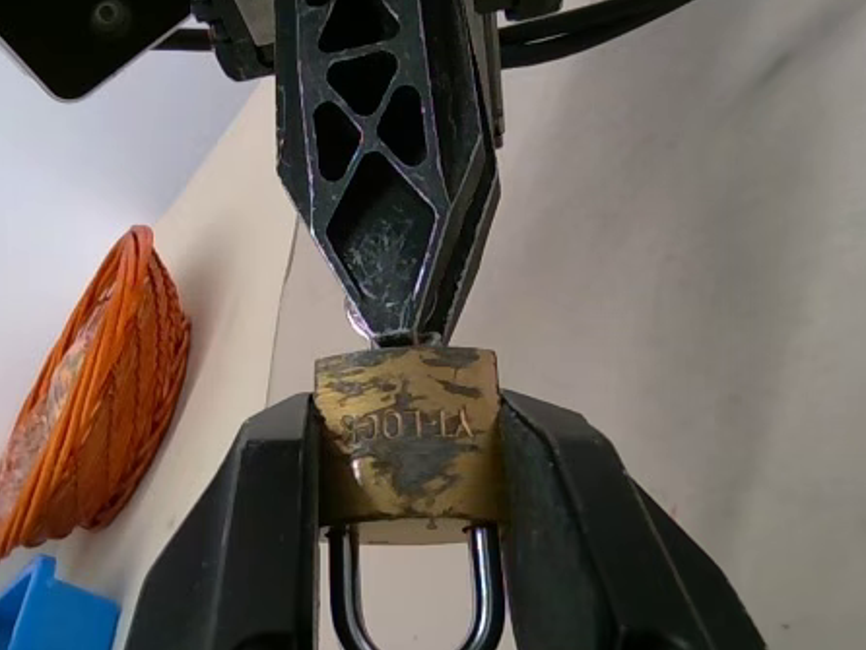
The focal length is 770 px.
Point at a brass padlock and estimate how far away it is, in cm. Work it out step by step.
Pixel: (412, 445)
Endpoints: (405, 348), (413, 516)
Apparent size = sqrt((413 - 405)**2 + (516 - 348)**2) = 168 px
True size ~ 2.0 cm
Depth = focal length * true size / apparent size = 770 * 2.0 / 168 = 9.2 cm
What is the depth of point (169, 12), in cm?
16.3
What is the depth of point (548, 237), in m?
0.250
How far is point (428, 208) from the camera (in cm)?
10.0
